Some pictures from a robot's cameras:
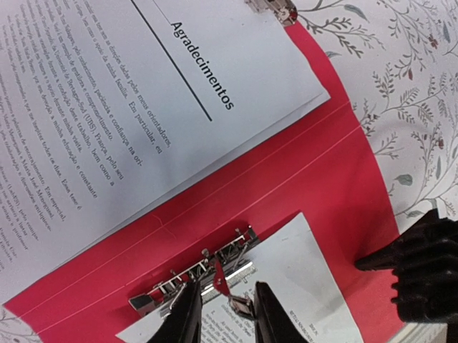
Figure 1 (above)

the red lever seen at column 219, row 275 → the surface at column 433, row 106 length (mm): 250
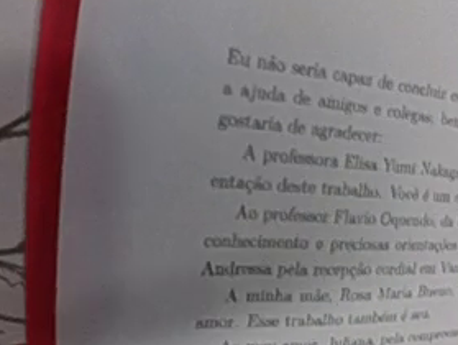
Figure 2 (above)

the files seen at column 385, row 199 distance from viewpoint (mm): 136
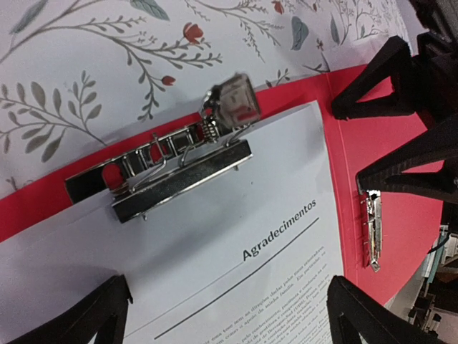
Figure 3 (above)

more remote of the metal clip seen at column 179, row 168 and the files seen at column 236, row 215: files
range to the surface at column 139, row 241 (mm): 97
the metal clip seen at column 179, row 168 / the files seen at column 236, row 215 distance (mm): 41
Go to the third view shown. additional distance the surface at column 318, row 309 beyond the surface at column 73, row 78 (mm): 92
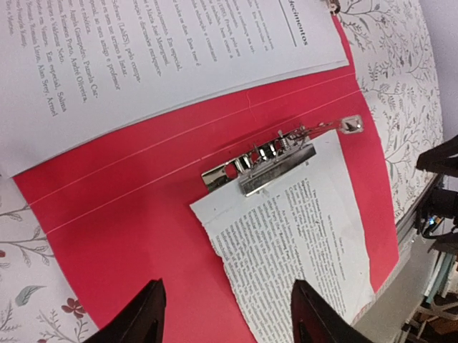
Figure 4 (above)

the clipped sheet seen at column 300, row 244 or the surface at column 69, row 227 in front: surface at column 69, row 227
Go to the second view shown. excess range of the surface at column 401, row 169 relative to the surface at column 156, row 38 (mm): 23
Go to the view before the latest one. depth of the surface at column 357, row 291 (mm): 75
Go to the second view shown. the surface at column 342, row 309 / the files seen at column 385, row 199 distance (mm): 30
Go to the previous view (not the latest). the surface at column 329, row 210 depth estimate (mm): 170
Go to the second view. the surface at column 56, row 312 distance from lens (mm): 116
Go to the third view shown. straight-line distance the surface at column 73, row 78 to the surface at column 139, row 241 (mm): 74
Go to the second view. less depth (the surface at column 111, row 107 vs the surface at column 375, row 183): surface at column 111, row 107
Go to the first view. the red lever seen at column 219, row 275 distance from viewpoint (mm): 134
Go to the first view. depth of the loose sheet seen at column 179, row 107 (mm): 138
